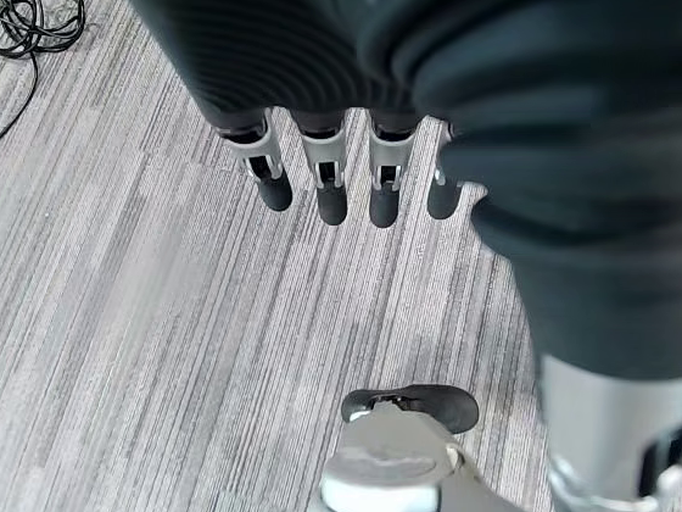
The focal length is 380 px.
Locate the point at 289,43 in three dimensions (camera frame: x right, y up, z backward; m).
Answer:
(-0.009, 0.039, -0.071)

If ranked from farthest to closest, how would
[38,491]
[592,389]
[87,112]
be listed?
[87,112] > [38,491] > [592,389]

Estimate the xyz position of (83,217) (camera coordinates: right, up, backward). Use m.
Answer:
(-0.367, 0.054, -0.573)

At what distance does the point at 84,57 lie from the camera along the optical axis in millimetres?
629

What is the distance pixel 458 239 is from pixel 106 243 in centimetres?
49.4

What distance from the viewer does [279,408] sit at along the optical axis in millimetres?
495

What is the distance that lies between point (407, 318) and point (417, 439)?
0.829ft

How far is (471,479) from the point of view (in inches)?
8.55

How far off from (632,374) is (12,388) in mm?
699

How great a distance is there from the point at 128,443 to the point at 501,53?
60.4cm

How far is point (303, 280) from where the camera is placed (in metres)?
0.525

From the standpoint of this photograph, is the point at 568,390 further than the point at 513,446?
No

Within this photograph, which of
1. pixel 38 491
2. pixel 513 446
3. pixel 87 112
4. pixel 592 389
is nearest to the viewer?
pixel 592 389

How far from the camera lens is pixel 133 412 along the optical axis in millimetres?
511

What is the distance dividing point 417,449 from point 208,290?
380mm

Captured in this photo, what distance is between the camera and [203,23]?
2.67 inches

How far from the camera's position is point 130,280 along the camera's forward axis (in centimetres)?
54.7

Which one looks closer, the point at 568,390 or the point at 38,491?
the point at 568,390

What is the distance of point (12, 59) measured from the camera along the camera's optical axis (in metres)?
0.641

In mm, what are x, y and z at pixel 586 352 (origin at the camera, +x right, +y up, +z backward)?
(44, -17, -64)

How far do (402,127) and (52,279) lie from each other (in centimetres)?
61.2

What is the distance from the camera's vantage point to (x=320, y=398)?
1.615ft

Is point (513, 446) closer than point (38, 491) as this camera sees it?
Yes
